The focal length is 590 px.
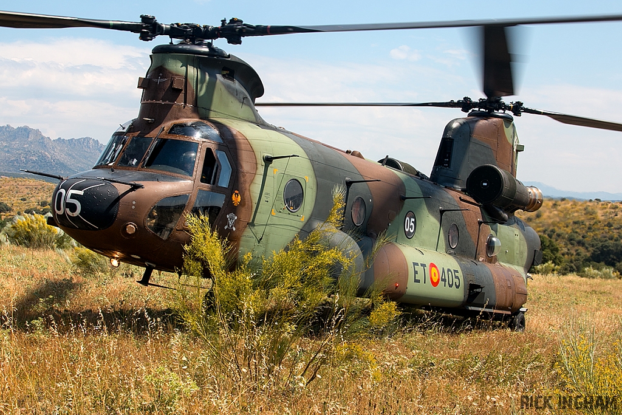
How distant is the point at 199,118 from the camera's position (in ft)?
27.7

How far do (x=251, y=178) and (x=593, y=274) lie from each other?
2493 cm

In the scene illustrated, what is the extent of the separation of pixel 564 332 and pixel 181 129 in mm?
7016

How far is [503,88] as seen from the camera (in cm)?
1236

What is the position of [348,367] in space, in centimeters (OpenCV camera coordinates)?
(39, 168, 620)

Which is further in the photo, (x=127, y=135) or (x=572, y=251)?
(x=572, y=251)

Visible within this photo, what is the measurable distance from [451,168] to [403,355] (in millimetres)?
6736

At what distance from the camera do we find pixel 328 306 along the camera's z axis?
25.0ft

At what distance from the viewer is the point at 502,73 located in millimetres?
11539

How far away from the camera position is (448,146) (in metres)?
13.5

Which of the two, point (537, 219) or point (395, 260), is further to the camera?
point (537, 219)

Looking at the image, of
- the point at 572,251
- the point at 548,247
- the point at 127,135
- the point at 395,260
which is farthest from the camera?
the point at 572,251

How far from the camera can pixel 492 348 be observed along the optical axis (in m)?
9.12

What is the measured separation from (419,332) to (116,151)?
580 cm

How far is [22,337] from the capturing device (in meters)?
6.69

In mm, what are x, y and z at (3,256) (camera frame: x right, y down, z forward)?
(-7271, 1148, 13953)

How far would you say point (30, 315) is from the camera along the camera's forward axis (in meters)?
8.11

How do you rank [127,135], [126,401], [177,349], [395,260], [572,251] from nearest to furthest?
[126,401], [177,349], [127,135], [395,260], [572,251]

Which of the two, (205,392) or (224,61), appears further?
(224,61)

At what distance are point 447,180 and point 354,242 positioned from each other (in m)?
5.45

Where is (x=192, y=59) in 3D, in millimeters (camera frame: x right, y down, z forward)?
(-1706, -2130, 8484)

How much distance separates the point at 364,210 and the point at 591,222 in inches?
1724

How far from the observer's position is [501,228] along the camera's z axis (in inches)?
543
